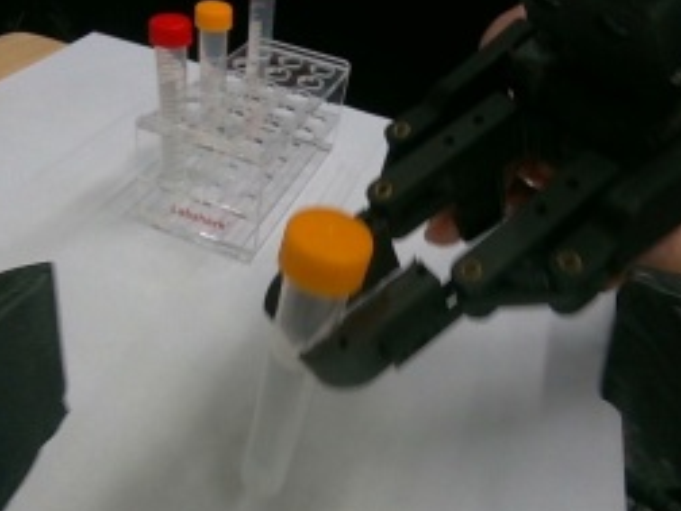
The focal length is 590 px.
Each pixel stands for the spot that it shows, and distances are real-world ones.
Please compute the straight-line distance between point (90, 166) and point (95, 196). Straight-line distance, point (90, 166) to point (95, 196): 3.7 centimetres.
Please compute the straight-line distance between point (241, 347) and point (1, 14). Straight-line distance, point (241, 347) to point (1, 14): 137.4 centimetres.
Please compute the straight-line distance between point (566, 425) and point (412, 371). Straight-line distance, point (566, 425) to point (412, 371): 8.1 centimetres.
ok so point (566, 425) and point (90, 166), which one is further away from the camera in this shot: Between point (90, 166) and point (566, 425), the one that lies farther from the camera is point (90, 166).
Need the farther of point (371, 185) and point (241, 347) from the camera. Of the pair point (371, 185) and point (241, 347), the one farther out is point (241, 347).
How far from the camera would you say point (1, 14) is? The camera sees point (1, 14) at a depth of 128.9 centimetres.
